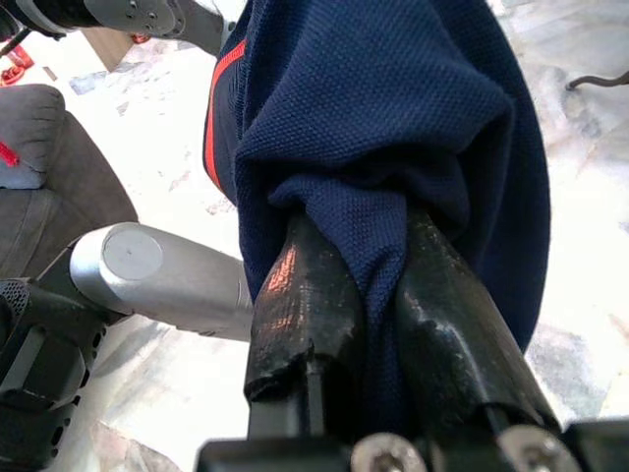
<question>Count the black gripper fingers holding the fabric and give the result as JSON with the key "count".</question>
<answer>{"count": 2}</answer>
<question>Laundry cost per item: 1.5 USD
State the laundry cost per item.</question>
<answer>The laundry cost per item is 1.5 USD.</answer>
<question>In this picture, how far from the camera is the navy garment located at <393, 109>? Answer in millimetres.</question>
<answer>63</answer>
<question>Measure how far the point at <39, 146> and the point at <573, 100> are from each other. Answer in millimetres.</question>
<answer>1337</answer>
<question>Nearer to camera: the point at <380, 132>, or the point at <39, 146>?</question>
<answer>point at <380, 132></answer>
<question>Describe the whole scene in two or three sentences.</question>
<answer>A gripper with two glossy black fingers is pinching a bunched piece of dark navy textured fabric. Silver and black robot arm parts are visible on the left, near a grey cushioned seat. The floor below is pale and marbled.</answer>
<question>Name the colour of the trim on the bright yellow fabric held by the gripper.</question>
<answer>The fabric is navy, not yellow; its trim is red.</answer>
<question>Now find how far the point at <64, 31> is from the navy garment located at <393, 109>. Answer in millimetres.</question>
<answer>357</answer>
